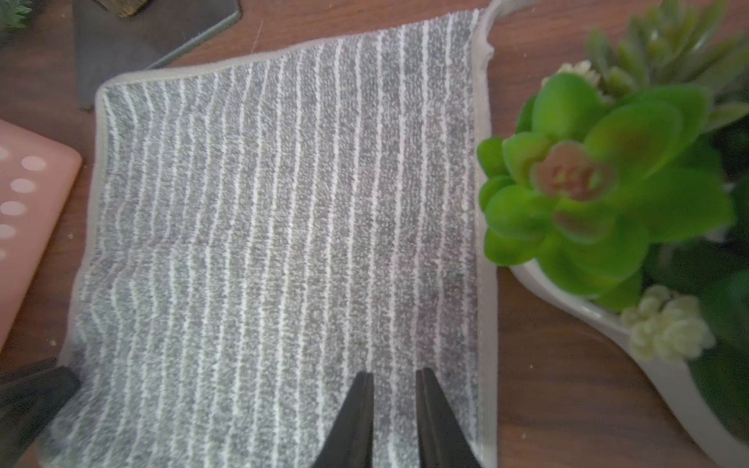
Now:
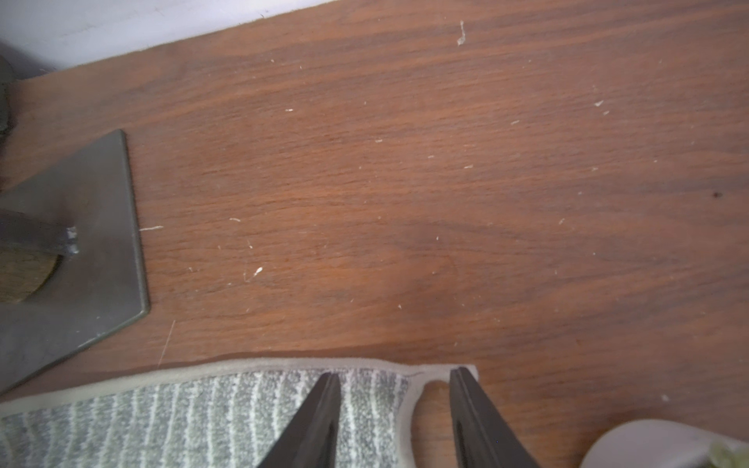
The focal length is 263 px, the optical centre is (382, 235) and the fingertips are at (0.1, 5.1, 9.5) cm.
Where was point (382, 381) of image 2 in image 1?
[458, 22]
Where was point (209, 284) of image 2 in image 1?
out of view
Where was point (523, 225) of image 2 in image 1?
out of view
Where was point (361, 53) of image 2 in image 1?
out of view
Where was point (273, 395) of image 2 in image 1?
[355, 47]
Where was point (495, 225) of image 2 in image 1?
out of view
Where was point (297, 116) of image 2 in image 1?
out of view
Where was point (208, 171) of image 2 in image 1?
out of view
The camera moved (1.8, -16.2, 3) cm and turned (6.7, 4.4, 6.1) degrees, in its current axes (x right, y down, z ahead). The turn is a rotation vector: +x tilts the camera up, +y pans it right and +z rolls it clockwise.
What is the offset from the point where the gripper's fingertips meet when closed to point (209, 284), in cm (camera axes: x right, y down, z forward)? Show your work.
In image 1: out of view, so can't triangulate
Depth ≈ 16.9 cm
Right of the camera ≈ -11.2 cm
Down from the camera ≈ 3.0 cm
Offset = (right, down, depth) − fingertips = (-11.2, 3.0, 16.9) − (0.1, 5.1, 9.5) = (-11.3, -2.1, 7.4) cm
Would the fingertips close on that exact spot? no
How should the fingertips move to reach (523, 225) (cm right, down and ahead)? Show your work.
In image 1: out of view, so can't triangulate
Depth ≈ 14.6 cm
Right of the camera = (x − centre x) × depth ÷ focal length = (523 − 382) × 14.6 ÷ 263 = 7.8 cm
Down from the camera = (y − centre y) × depth ÷ focal length = (225 − 235) × 14.6 ÷ 263 = -0.6 cm
Offset = (right, down, depth) − fingertips = (7.8, -0.6, 14.6) − (0.1, 5.1, 9.5) = (7.7, -5.7, 5.1) cm
Would the fingertips close on that exact spot? no
